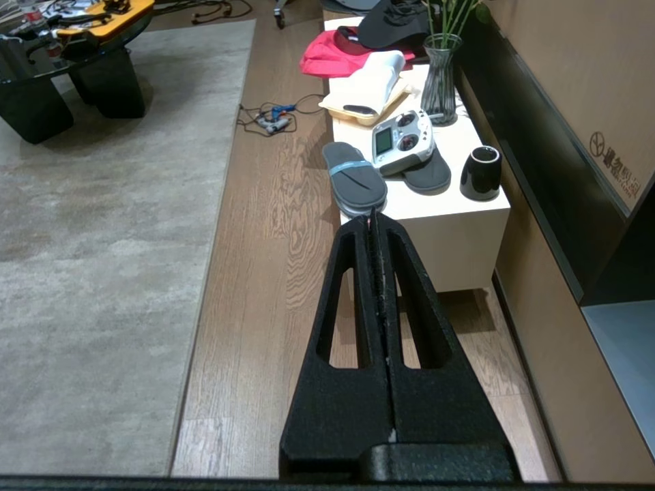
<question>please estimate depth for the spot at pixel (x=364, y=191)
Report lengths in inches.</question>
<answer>approximately 38.4 in</answer>
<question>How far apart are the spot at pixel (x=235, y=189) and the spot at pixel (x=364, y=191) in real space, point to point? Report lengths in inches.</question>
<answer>approximately 33.5 in</answer>
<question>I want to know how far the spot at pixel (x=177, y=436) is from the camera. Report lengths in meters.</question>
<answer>approximately 1.093 m</answer>
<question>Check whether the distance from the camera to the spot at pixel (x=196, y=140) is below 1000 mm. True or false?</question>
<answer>false</answer>
